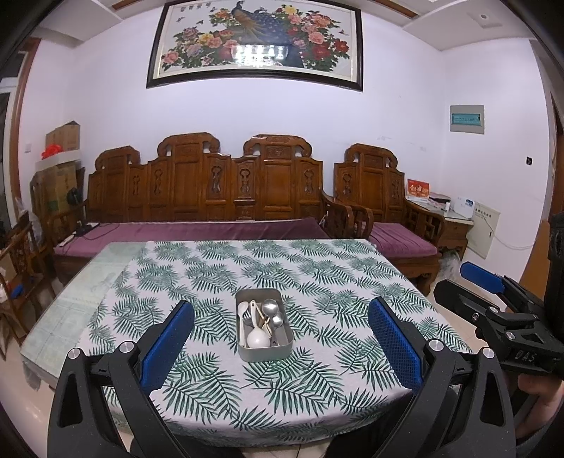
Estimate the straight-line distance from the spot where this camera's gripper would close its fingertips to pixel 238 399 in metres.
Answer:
0.355

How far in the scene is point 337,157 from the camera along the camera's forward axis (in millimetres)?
1656

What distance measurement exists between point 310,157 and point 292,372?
153.4 centimetres

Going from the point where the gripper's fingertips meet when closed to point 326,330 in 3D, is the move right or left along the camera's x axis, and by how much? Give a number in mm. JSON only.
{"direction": "right", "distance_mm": 117}

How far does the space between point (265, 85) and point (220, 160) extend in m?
0.713

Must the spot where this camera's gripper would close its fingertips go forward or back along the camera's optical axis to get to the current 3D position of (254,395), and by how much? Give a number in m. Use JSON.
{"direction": "forward", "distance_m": 0.217}

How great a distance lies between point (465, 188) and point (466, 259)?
0.672 m

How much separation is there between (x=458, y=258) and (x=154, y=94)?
3.040 m

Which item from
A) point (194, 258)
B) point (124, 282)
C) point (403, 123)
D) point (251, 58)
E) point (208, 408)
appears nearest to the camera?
point (208, 408)

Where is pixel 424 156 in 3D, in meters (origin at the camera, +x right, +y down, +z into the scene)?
(1.396, -0.816, 1.678)

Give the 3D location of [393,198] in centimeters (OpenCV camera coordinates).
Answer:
(99.3, -36.4, 173.0)

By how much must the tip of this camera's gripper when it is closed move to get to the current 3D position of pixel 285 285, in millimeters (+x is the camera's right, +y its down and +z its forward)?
(12, 117, 577)

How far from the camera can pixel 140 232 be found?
1310mm

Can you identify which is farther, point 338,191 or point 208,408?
point 338,191

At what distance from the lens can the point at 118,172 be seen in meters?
1.408

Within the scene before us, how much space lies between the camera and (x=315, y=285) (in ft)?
2.334

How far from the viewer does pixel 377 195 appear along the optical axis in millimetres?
1720

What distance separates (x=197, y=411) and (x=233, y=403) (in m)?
0.074

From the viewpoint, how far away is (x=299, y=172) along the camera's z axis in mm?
1622

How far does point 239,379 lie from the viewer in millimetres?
380

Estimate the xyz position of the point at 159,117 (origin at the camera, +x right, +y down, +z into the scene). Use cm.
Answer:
(-99.7, -100.0, 135.4)

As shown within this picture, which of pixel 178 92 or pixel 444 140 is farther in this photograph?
pixel 444 140

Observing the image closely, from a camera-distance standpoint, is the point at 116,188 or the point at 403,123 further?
the point at 403,123

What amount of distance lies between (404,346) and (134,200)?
1927 millimetres

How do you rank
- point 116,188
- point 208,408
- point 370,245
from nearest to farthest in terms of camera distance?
point 208,408 < point 370,245 < point 116,188

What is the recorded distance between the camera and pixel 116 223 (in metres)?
1.432

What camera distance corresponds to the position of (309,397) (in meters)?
0.345
